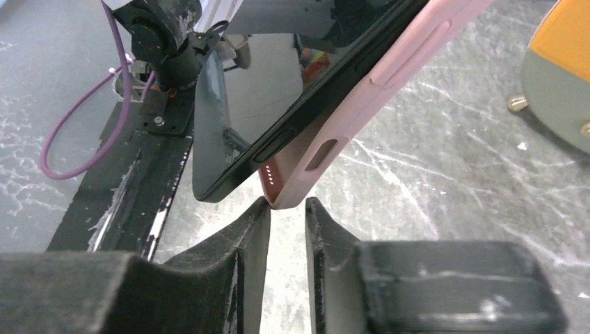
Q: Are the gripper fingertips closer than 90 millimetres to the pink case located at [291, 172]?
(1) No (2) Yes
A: 2
